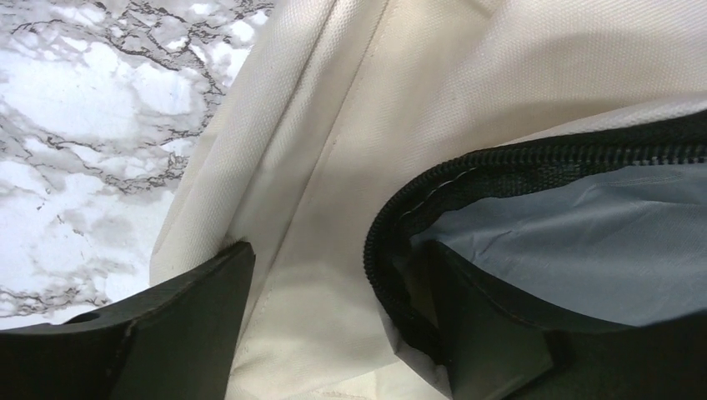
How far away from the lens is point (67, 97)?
0.190m

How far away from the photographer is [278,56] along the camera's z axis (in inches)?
4.47

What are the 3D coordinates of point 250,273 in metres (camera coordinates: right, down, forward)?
(-0.039, 0.025, 0.131)

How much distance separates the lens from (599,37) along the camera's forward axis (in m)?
0.125

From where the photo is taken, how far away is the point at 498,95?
13.5 centimetres

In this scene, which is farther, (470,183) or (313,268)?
(313,268)

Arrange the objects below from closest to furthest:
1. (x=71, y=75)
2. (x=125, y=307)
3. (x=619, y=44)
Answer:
(x=125, y=307), (x=619, y=44), (x=71, y=75)

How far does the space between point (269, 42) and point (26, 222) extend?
21.0 cm

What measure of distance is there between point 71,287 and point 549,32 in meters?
0.294

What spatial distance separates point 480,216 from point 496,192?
0.041 feet

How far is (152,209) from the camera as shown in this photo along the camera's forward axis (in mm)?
205

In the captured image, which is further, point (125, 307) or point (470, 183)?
point (470, 183)

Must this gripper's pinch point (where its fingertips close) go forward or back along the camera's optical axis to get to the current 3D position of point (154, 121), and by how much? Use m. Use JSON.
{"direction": "forward", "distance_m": 0.040}

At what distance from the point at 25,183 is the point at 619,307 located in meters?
0.312

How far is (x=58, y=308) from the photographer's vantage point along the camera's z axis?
23.4cm

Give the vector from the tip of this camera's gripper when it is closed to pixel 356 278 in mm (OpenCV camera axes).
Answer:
(7, 13, 7)

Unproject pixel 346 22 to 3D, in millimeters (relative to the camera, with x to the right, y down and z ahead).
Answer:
(-4, -60, 120)

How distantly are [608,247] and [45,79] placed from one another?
279mm

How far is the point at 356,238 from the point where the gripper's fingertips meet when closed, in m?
0.009

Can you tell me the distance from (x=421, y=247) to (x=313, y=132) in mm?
62

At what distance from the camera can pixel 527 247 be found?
0.145m

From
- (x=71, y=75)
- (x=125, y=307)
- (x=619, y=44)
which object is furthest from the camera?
(x=71, y=75)

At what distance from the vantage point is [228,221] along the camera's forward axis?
0.419 feet

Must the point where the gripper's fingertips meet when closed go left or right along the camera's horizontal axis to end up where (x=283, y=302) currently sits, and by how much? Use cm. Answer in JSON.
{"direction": "left", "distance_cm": 2.6}

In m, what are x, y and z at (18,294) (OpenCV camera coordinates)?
(-0.221, 0.059, 0.234)

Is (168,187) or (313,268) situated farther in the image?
(168,187)

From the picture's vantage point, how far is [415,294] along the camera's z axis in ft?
0.468
